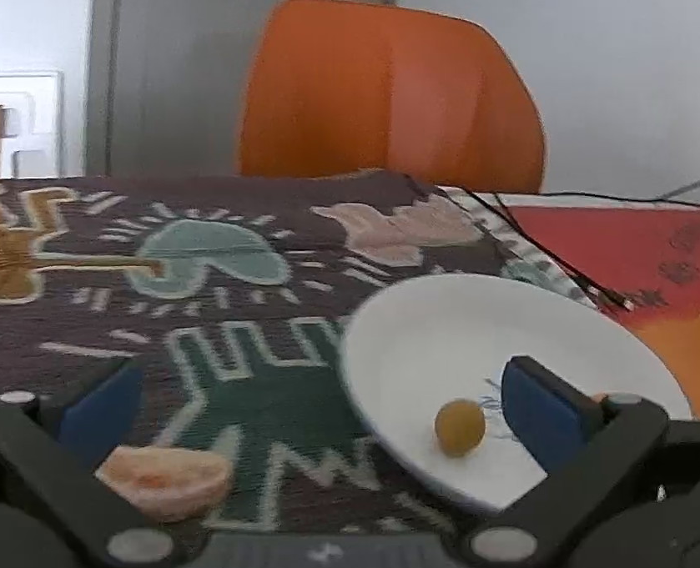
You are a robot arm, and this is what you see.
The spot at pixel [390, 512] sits 27 cm from the camera.
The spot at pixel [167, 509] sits 24 cm from the camera.
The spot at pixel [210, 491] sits 25 cm from the camera.
